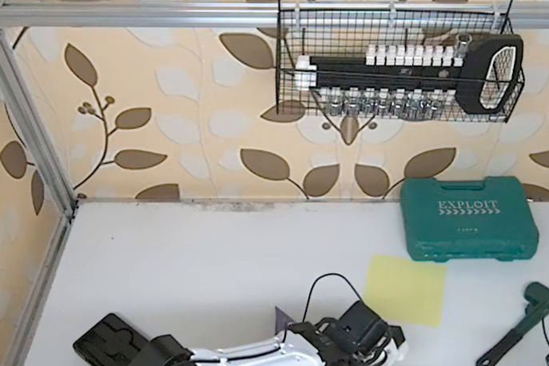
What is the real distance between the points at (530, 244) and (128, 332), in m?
0.747
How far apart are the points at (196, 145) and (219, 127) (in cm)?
6.2
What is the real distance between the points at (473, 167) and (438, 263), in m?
0.227
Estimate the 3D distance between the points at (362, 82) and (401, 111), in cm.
8.0
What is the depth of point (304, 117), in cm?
111.7
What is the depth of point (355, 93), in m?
0.876
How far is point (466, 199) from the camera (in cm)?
116.2
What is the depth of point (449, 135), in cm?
113.9
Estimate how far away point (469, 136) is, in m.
1.143
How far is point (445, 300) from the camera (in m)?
1.075
